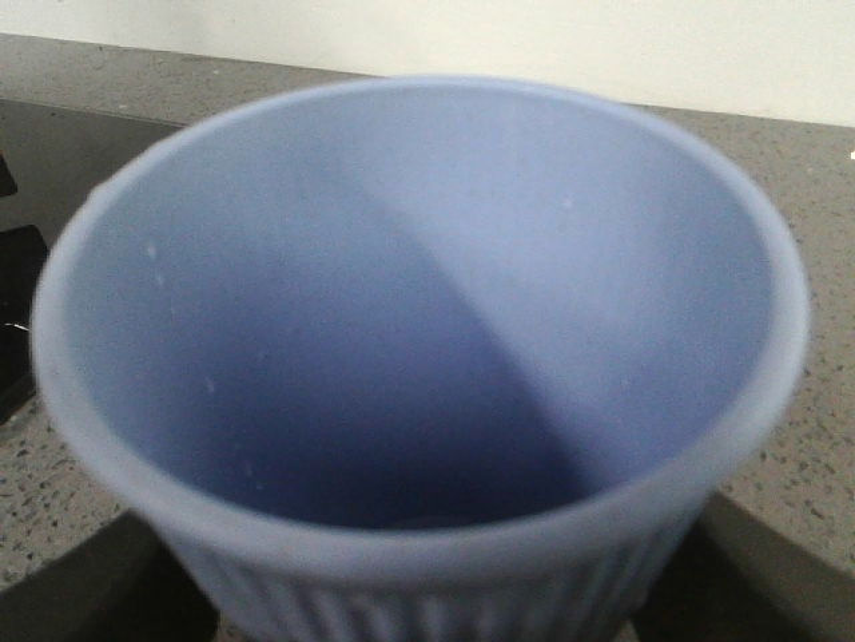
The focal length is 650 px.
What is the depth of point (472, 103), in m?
0.11
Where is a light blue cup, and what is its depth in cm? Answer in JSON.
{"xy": [422, 351], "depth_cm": 13.5}
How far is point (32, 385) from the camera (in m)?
0.20
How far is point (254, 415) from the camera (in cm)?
11.6
